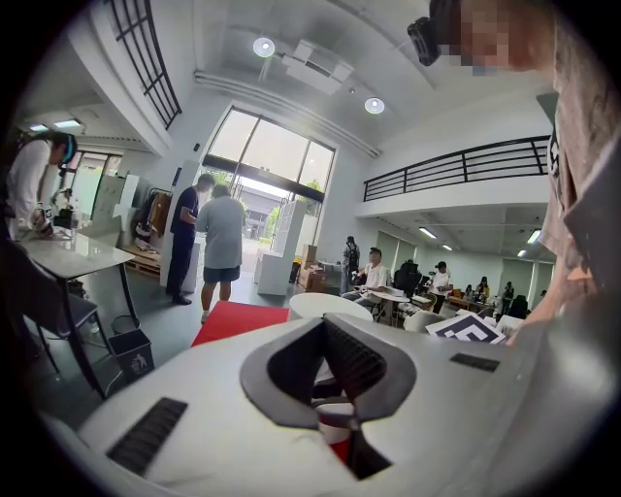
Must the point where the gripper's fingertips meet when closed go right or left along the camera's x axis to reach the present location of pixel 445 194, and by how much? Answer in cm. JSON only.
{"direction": "right", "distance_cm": 235.0}

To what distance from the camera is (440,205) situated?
2158 mm

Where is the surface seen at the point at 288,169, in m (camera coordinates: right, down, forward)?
(-0.699, -1.932, 3.429)

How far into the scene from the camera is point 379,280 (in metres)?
1.714

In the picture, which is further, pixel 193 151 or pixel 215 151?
pixel 215 151

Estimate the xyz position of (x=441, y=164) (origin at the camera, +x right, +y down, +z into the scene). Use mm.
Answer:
(2535, -1650, 2206)

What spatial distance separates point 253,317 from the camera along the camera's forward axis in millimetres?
483

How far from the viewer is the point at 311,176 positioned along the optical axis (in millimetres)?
3673

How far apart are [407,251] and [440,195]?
133.12 inches

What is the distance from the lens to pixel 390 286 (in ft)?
5.624

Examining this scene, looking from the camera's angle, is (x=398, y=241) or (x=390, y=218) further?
(x=398, y=241)

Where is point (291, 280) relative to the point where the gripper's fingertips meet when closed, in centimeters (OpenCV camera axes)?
(-57.6, 74.5, 318.5)

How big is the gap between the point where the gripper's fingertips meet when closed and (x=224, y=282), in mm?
1638

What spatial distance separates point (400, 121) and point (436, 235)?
3540 mm

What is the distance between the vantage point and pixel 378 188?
365.9cm

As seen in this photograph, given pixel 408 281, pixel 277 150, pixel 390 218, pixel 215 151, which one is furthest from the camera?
pixel 390 218

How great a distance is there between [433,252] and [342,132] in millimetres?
5664

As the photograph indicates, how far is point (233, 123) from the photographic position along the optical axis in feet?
8.799

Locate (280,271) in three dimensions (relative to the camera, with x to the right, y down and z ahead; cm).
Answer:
(-61.3, 44.9, 247.6)

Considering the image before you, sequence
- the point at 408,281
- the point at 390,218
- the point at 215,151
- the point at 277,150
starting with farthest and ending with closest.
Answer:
the point at 390,218, the point at 277,150, the point at 215,151, the point at 408,281

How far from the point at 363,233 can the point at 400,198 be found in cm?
147.7

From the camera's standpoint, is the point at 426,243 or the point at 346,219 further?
the point at 426,243

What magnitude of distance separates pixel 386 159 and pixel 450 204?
2.327 meters

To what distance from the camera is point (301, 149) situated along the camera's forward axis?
3.495 metres

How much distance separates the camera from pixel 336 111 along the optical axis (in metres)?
3.137

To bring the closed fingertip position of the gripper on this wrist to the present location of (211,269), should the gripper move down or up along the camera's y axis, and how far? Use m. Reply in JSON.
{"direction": "down", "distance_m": 0.189}

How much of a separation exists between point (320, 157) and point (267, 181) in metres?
1.645
